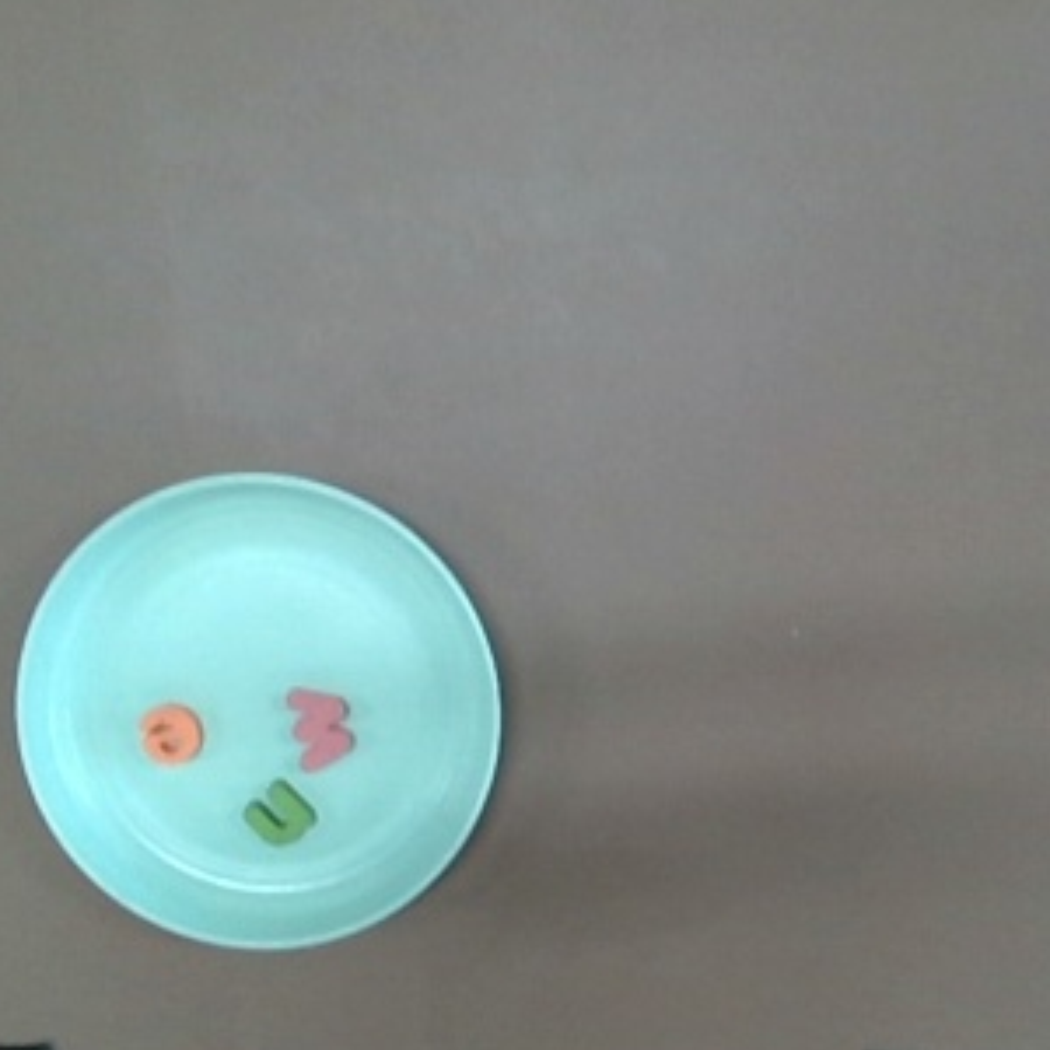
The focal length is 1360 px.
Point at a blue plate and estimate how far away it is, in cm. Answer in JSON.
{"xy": [253, 673], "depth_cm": 57.2}
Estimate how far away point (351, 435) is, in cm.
56.3
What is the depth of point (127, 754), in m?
0.574
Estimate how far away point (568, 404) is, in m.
0.560
